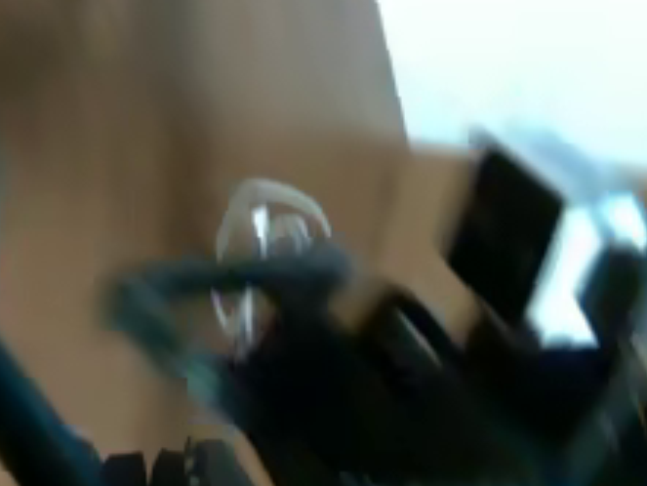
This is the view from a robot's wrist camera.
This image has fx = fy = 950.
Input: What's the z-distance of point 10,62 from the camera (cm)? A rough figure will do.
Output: 37
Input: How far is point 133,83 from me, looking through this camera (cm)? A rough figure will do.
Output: 48
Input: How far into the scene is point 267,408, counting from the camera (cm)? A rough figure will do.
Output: 30
